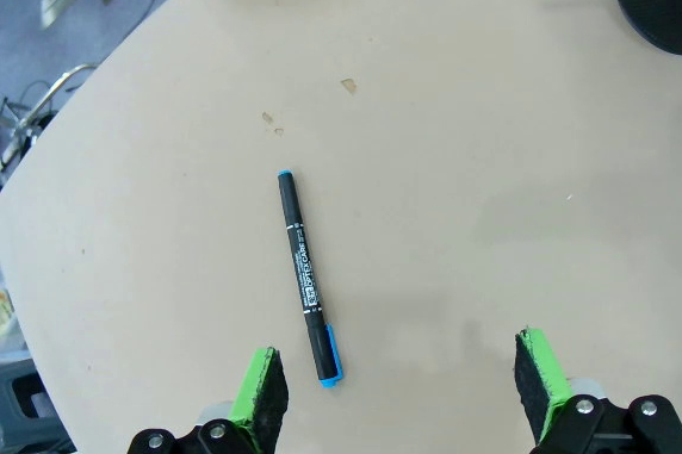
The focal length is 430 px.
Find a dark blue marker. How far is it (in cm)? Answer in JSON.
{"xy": [305, 280], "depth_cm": 24.8}
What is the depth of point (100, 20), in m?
1.466
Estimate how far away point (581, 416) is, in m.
0.089
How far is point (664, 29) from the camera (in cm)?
21.5
